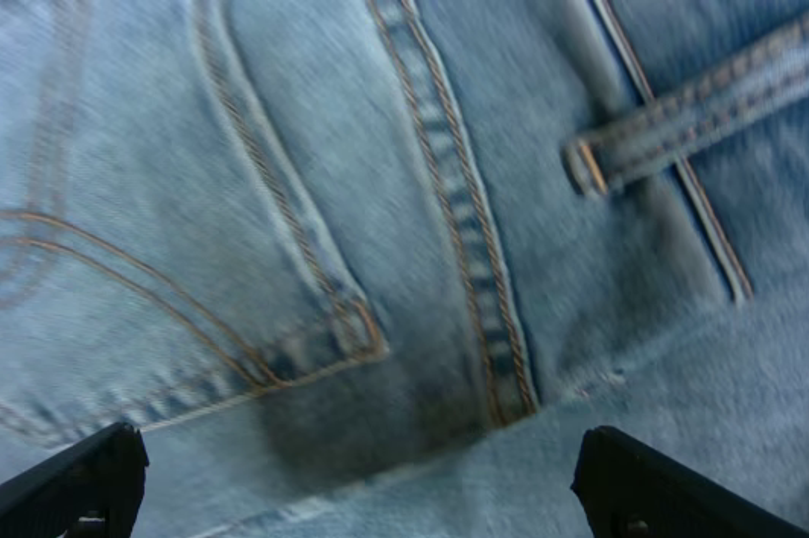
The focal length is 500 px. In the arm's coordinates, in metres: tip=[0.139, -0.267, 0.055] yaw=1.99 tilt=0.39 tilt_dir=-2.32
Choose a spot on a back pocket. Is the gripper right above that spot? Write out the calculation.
Back pocket: pixel (133, 291)
Where the gripper would land: (381, 394)
Offset right in the image ≈ -0.071 m
Offset up in the image ≈ 0.026 m
Image right, in the arm's axes = (cos(yaw), sin(yaw)) = (cos(1.99), sin(1.99)) = (-0.407, 0.913)
Image up, in the arm's axes = (-sin(yaw), cos(yaw)) = (-0.913, -0.407)
Move = offset right * image right + offset up * image up = -0.071 * (-0.407, 0.913) + 0.026 * (-0.913, -0.407) = (0.005, -0.075) m
Goal = tip + move = (0.139, -0.267) + (0.005, -0.075) = (0.144, -0.342) m
Length of the move = sqrt(0.005^2 + (-0.075)^2) = 0.075 m
Lined up (within 0.02 m)? 0.075 >= 0.02, so no
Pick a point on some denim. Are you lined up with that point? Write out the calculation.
Denim: pixel (370, 240)
Where the gripper would land: (381, 394)
Offset right in the image ≈ -0.003 m
Offset up in the image ≈ 0.041 m
Image right, in the arm's axes = (cos(yaw), sin(yaw)) = (cos(1.99), sin(1.99)) = (-0.407, 0.913)
Image up, in the arm's axes = (-sin(yaw), cos(yaw)) = (-0.913, -0.407)
Move = offset right * image right + offset up * image up = -0.003 * (-0.407, 0.913) + 0.041 * (-0.913, -0.407) = (-0.036, -0.019) m
Goal = tip + move = (0.139, -0.267) + (-0.036, -0.019) = (0.103, -0.286) m
Length of the move = sqrt((-0.036)^2 + (-0.019)^2) = 0.041 m
Lined up (within 0.02 m)? 0.041 >= 0.02, so no
